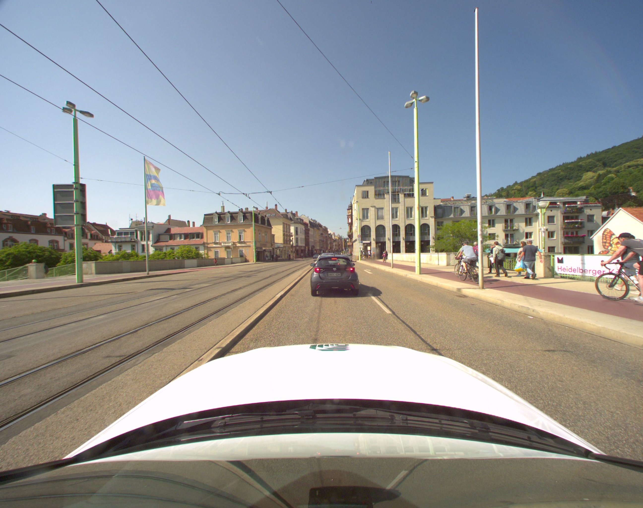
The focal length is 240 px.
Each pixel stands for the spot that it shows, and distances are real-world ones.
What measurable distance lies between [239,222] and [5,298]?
40438 mm

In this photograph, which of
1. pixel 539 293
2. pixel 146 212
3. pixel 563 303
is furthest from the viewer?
pixel 146 212

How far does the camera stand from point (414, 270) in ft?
55.5

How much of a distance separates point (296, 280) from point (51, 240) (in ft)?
295

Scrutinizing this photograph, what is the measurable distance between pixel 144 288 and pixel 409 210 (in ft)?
145

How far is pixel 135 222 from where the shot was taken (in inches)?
3088

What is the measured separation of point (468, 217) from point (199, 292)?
49.6 m

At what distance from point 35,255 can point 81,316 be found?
59.1m

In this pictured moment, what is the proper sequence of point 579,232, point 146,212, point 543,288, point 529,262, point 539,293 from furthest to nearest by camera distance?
point 579,232 > point 146,212 > point 529,262 > point 543,288 > point 539,293

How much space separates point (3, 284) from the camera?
1473 cm

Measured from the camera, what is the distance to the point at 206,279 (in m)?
15.4

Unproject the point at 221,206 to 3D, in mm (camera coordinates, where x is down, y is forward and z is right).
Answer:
(-10968, 57777, -25082)

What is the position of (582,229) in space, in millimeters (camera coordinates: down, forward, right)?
(-4177, 43436, 46287)

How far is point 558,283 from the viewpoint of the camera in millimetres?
9010

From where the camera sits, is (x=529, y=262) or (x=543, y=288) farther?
(x=529, y=262)

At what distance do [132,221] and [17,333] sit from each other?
93.7m

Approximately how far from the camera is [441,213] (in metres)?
47.5

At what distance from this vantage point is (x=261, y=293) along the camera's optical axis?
29.7 feet

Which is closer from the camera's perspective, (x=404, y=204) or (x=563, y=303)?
(x=563, y=303)

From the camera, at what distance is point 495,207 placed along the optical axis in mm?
45797

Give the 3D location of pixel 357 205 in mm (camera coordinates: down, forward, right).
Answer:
(-9110, 47428, 6119)

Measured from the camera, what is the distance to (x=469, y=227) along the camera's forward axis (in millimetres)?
38234

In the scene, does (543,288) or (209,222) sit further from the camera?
(209,222)
